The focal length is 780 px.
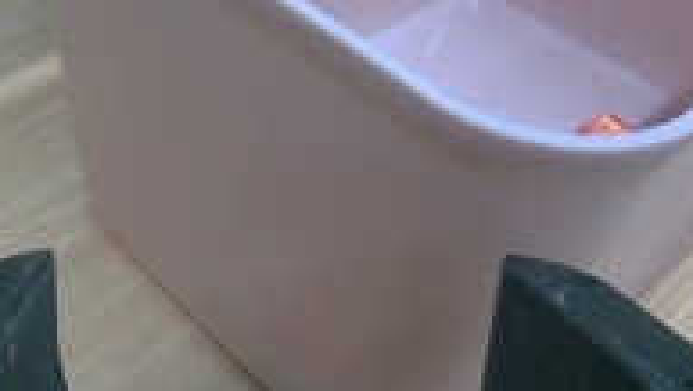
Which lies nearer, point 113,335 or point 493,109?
point 113,335

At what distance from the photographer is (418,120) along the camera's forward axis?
104 millimetres

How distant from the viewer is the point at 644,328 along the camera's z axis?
86 mm

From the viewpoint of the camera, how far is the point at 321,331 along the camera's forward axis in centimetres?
17.5

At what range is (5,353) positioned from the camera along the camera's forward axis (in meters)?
0.075

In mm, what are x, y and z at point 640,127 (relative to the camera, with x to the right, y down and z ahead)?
(107, -24, 318)

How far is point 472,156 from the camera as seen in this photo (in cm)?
10.7

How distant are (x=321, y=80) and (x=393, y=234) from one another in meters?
0.028

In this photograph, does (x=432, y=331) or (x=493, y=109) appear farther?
(x=493, y=109)

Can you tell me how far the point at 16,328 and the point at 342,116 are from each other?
5.7cm

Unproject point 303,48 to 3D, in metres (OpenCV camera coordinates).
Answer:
(-0.007, -0.020, 0.113)

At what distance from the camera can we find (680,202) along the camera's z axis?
162 mm

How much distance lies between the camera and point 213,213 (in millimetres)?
183

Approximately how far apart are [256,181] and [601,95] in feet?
0.678

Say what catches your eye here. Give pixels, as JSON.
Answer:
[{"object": "small orange glint", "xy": [594, 123]}]

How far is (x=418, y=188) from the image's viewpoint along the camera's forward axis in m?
0.112

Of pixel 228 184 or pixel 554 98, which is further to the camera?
pixel 554 98

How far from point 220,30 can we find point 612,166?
0.212 feet
